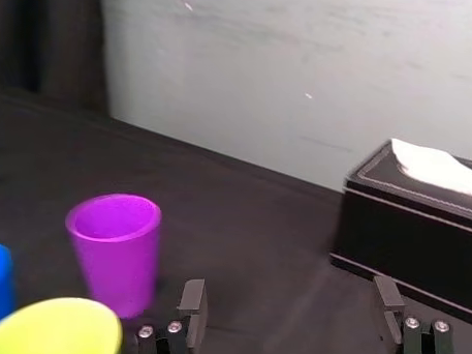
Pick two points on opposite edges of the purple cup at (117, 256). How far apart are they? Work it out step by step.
True span ~ 5.9 cm
Edge pixels: (77, 254), (158, 258)
Span in the image = sqrt((158 - 77)**2 + (258 - 254)**2) = 81 px
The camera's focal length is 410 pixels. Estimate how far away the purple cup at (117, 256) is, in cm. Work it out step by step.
Depth = focal length * true span / span in the image = 410 * 5.9 / 81 = 29.9 cm
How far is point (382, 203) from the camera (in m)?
0.348
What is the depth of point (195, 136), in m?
1.012
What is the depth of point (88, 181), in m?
0.515
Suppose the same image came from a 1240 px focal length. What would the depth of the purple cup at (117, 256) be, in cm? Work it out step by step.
Depth = focal length * true span / span in the image = 1240 * 5.9 / 81 = 90.3 cm
